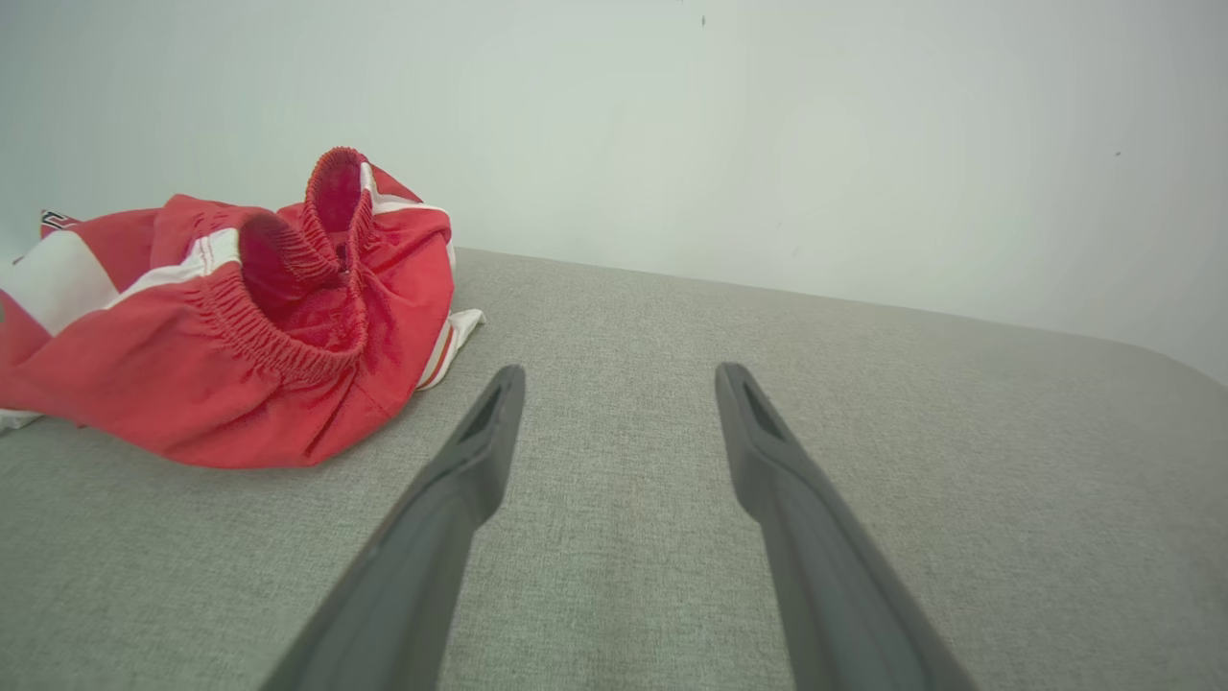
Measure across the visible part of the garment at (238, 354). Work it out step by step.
Real size: about 12.0 cm
Endpoints: (204, 201), (264, 466)
Size in the image = sqrt((264 - 204)^2 + (466 - 201)^2) = 272 px
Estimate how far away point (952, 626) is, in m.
0.200
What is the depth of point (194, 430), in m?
0.185
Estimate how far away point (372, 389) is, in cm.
23.3
